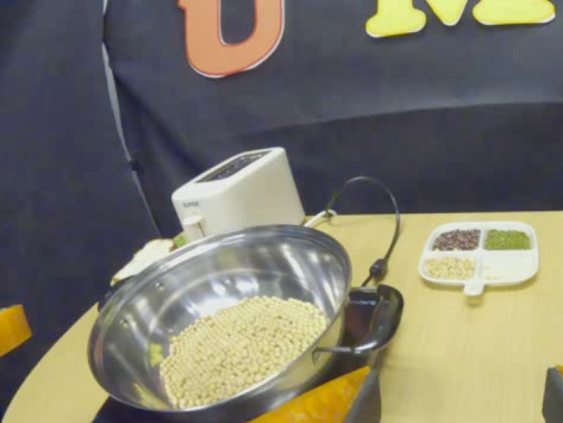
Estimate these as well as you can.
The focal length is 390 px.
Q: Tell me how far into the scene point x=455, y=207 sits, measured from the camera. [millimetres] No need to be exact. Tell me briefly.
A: Approximately 723 millimetres.
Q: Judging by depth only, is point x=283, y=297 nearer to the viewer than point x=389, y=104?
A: Yes.
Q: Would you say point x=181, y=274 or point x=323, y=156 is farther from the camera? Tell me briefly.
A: point x=323, y=156
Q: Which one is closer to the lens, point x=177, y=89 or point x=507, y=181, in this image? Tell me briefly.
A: Point x=507, y=181, it seems.
